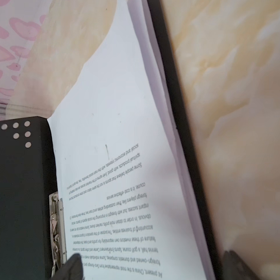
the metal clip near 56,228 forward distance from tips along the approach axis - 123mm
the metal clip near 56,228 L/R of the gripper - Left
